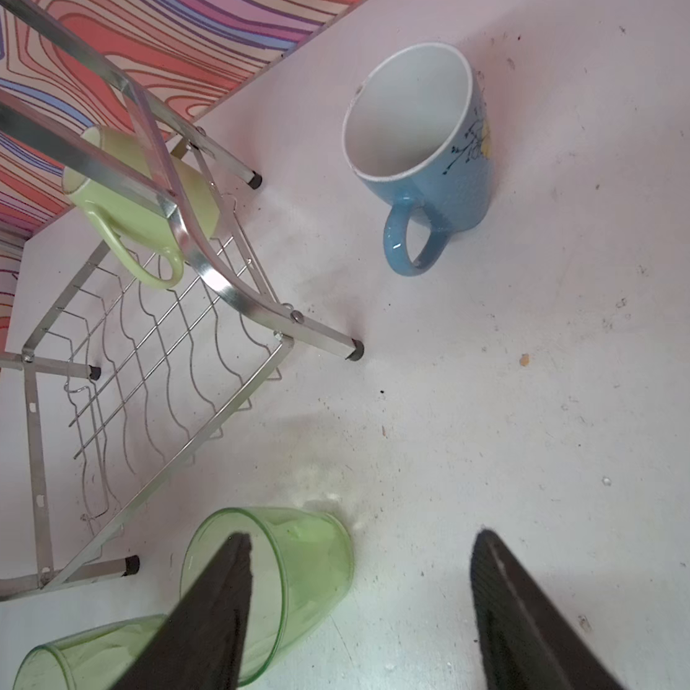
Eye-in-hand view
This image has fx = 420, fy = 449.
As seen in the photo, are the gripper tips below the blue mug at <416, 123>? yes
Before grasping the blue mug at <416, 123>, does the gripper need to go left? no
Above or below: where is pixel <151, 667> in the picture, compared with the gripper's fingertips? below
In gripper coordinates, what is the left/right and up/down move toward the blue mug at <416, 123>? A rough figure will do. 2 in right, then 3 in up
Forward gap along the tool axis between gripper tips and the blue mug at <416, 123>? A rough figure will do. about 10 in
